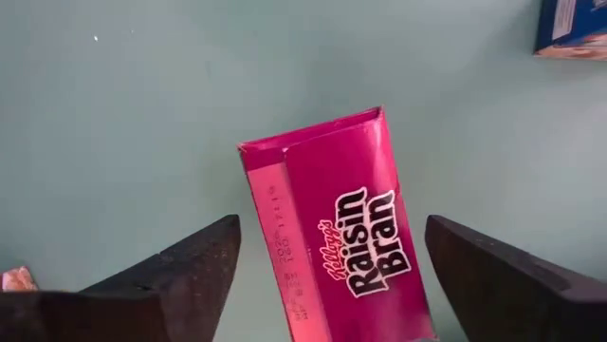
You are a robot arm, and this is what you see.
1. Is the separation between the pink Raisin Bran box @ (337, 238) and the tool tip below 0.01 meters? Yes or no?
No
